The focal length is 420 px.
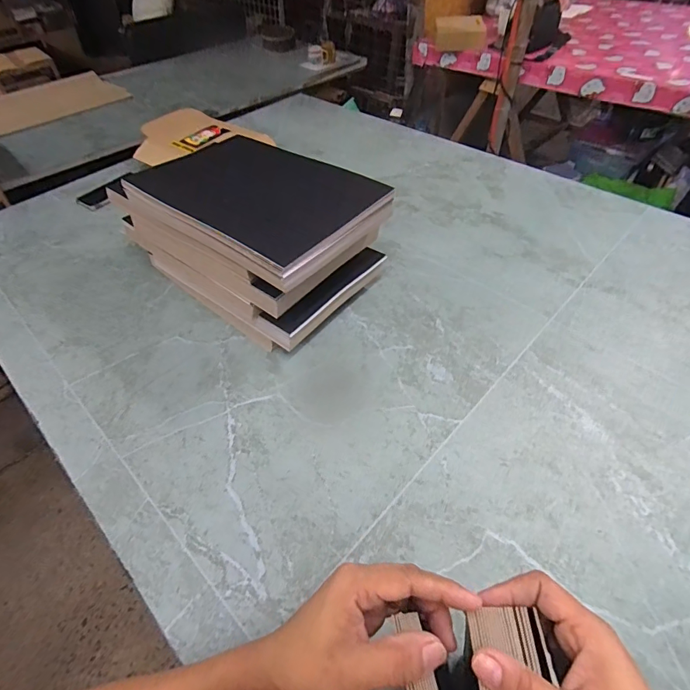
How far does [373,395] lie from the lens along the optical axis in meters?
0.66

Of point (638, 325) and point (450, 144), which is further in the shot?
point (450, 144)

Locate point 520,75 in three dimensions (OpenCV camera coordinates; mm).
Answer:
(804, -1240, 1910)

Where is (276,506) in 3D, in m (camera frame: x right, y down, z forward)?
(-0.091, 0.213, 0.553)

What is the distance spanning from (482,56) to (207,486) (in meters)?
2.30

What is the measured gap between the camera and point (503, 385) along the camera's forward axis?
66.5 centimetres

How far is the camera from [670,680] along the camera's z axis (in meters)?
0.42

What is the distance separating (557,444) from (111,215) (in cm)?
114.3

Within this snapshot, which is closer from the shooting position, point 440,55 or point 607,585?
point 607,585

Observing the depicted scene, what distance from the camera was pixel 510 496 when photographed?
1.800 ft

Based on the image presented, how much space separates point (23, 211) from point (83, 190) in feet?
0.54

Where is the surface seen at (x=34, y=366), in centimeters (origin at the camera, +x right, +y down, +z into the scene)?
(-56.5, 3.9, 74.9)

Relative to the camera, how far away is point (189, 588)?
0.50 metres

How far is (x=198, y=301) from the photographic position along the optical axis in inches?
33.05

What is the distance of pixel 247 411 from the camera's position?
2.123 feet

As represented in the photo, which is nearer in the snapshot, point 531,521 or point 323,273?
point 531,521

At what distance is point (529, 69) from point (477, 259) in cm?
157.9

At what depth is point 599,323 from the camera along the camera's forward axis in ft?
2.46

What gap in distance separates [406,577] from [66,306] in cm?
88.4

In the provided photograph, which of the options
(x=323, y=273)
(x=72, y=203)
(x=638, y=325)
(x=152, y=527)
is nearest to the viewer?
(x=152, y=527)

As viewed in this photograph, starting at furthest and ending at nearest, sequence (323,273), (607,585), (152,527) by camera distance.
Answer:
(323,273) → (152,527) → (607,585)

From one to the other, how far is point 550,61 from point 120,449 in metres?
2.32

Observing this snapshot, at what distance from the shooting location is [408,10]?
2248 mm
